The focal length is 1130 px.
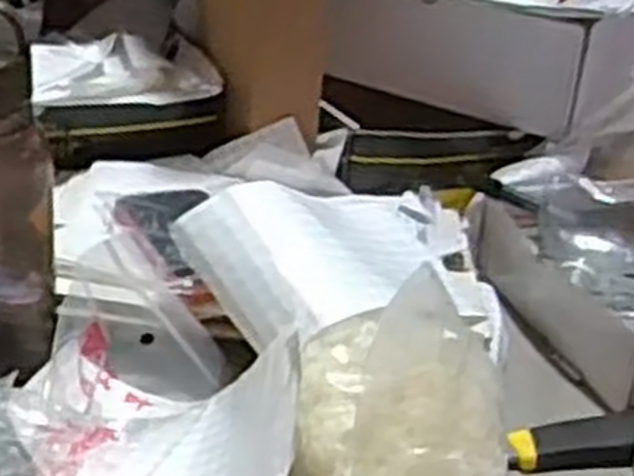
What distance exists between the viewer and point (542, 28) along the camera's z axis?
3.062ft

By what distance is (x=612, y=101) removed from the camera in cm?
94.3

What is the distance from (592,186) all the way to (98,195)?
1.242ft

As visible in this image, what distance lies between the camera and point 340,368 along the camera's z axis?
65.6 cm

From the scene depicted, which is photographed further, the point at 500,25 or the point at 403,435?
the point at 500,25

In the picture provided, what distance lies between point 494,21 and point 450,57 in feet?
0.150

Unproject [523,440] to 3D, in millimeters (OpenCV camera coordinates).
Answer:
(128, 126, 702)

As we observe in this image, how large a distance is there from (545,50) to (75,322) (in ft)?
1.581

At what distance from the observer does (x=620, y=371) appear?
75.1cm

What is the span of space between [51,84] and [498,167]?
15.05 inches

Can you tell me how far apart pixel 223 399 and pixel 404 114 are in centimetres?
33.7

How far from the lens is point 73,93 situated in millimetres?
940

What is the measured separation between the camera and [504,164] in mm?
963

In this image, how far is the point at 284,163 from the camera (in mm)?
942

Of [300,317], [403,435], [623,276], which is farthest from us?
[623,276]

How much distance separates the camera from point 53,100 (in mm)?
933

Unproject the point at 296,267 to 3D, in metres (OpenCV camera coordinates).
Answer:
(-0.013, 0.018, 0.712)

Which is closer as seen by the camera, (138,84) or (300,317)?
(300,317)

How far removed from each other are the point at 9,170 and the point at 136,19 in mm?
526

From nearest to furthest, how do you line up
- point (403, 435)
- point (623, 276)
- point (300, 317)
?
1. point (403, 435)
2. point (300, 317)
3. point (623, 276)

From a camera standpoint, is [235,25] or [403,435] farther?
[235,25]

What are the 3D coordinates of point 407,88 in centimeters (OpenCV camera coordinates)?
(7.7, -12.6, 97.1)

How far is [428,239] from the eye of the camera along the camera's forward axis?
89.0cm
